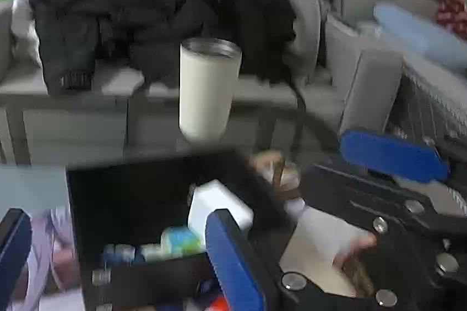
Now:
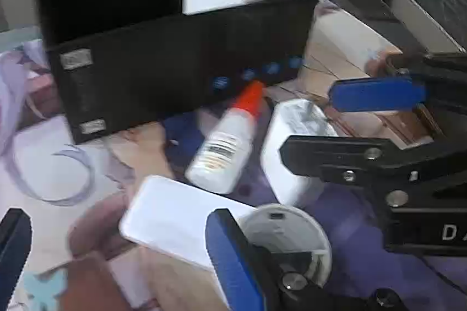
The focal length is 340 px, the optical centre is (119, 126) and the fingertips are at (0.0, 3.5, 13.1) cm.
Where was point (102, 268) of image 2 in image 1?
out of view
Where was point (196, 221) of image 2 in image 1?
out of view
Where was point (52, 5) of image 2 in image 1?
[82, 198]
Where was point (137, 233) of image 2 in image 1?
out of view
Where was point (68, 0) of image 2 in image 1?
[95, 192]
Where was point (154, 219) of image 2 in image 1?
out of view
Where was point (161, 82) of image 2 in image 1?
[161, 287]
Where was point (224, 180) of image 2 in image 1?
out of view
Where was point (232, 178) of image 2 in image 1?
out of view
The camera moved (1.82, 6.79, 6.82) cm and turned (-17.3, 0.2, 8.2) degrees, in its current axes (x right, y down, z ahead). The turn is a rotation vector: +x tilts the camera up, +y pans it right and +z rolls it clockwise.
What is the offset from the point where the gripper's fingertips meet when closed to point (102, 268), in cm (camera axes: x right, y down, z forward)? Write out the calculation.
Match in image 1: out of view, so can't triangulate
Depth ≈ 15.6 cm
Right of the camera ≈ -0.9 cm
Down from the camera ≈ 7.0 cm
Offset = (right, down, depth) - fingertips = (-0.9, 7.0, 15.6) - (0.0, 3.5, 13.1) = (-0.9, 3.5, 2.5) cm
Would the fingertips close on that exact spot? no
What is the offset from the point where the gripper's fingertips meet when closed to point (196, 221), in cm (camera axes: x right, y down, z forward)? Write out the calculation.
Match in image 1: out of view, so can't triangulate
Depth ≈ 16.1 cm
Right of the camera ≈ 3.8 cm
Down from the camera ≈ 4.7 cm
Offset = (right, down, depth) - fingertips = (3.8, 4.7, 16.1) - (0.0, 3.5, 13.1) = (3.8, 1.2, 3.0) cm
Would the fingertips close on that exact spot? no
